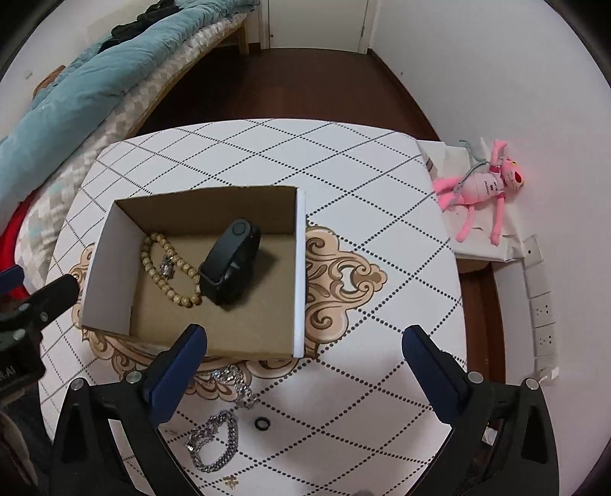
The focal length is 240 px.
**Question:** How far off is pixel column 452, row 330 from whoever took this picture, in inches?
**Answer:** Approximately 8 in.

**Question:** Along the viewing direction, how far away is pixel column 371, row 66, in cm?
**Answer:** Pixel column 371, row 66 sits about 136 cm away.

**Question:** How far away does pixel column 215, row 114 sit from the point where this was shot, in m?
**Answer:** Close to 0.99 m.

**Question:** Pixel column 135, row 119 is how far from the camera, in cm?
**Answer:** That's 39 cm.

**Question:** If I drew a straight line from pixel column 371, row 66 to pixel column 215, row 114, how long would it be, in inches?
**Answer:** I'd say 53 in.

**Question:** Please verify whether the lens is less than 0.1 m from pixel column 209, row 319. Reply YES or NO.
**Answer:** NO

